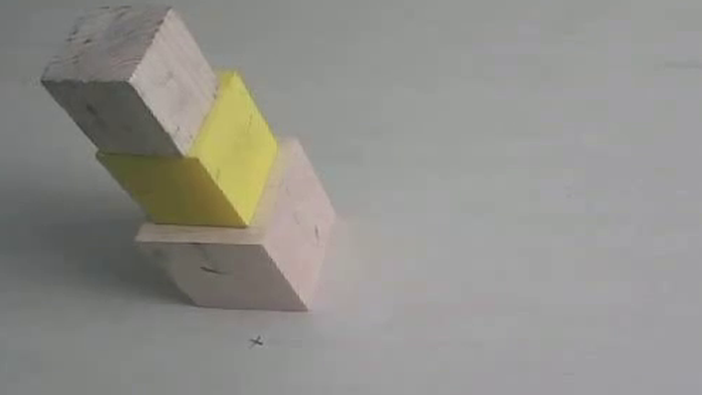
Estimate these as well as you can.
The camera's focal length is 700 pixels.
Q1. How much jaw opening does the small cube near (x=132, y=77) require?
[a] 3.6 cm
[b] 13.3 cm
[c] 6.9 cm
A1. [c] 6.9 cm

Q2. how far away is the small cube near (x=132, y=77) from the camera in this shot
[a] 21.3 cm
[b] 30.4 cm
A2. [b] 30.4 cm

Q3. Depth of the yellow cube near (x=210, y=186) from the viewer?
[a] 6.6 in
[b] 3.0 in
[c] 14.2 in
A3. [c] 14.2 in

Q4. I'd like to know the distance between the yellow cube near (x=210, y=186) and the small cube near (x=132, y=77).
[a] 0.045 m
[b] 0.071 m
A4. [b] 0.071 m

